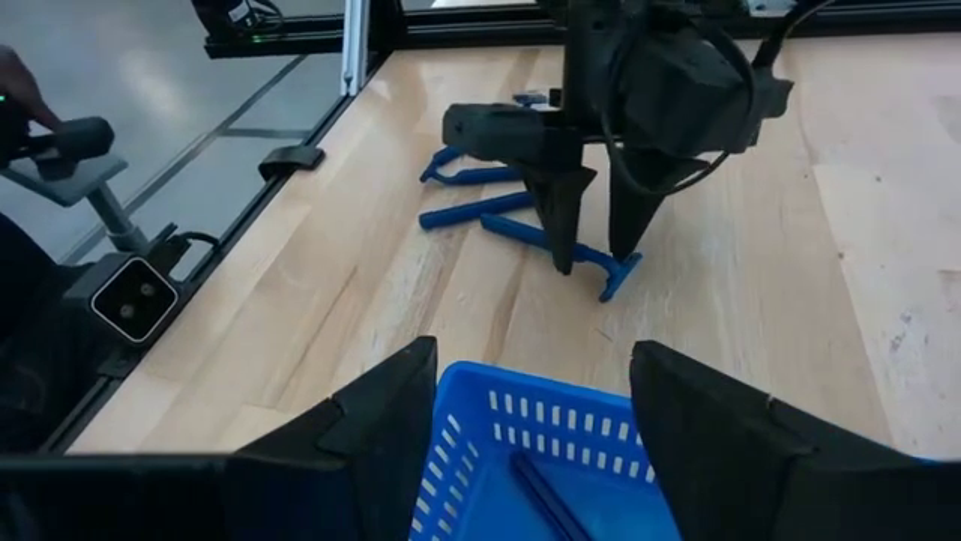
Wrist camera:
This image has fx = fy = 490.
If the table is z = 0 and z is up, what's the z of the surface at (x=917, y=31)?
0.0 in
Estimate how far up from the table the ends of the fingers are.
5.6 in
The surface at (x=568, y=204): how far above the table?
2.3 in
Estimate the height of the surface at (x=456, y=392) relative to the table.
2.0 in
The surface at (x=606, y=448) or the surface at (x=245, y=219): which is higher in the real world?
the surface at (x=606, y=448)
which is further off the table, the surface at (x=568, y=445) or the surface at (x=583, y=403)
the surface at (x=583, y=403)
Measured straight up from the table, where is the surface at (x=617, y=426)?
1.7 in
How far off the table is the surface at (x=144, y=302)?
1.0 in
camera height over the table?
9.3 in
